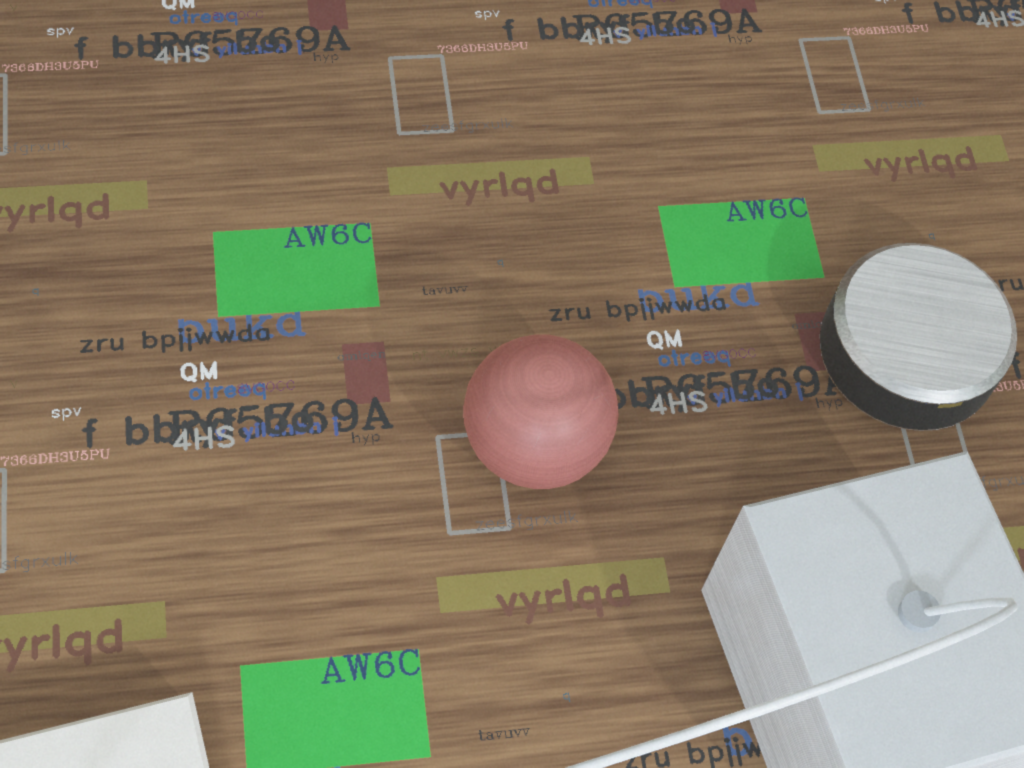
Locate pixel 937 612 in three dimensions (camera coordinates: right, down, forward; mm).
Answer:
(159, 85, 660)

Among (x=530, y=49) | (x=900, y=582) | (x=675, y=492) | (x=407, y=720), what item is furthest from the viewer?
(x=530, y=49)

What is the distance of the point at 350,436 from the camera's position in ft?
2.574

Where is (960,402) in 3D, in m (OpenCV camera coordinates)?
(0.200, 0.008, 0.788)

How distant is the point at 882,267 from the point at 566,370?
0.570ft

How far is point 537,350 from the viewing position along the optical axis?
74.1 cm

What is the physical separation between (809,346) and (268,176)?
10.63 inches

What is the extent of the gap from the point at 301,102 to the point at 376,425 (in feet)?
0.598

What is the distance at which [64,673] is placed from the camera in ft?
2.364

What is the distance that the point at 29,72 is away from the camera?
863 mm

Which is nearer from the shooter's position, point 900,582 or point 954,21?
point 900,582

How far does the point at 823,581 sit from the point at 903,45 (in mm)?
367

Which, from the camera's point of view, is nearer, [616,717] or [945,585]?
[945,585]

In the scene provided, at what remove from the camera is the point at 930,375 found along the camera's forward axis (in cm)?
78.7

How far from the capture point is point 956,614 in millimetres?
671

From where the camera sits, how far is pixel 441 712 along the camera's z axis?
2.387 feet

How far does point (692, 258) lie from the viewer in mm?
847
